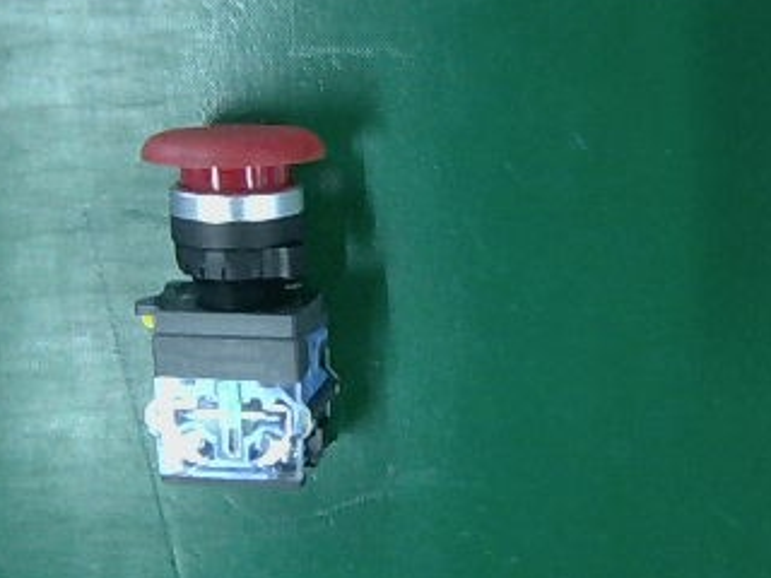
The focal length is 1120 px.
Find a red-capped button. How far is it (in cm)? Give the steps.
Location: (225, 157)
Opposite edges: (145, 160), (316, 160)
Apparent size = 316 − 145 = 171 px
Real size ≈ 4.0 cm
Depth = focal length × real size ÷ apparent size = 1120 × 4.0 ÷ 171 = 26.2 cm
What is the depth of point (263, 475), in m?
0.257
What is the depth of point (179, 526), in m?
0.282
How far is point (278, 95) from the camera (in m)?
0.267
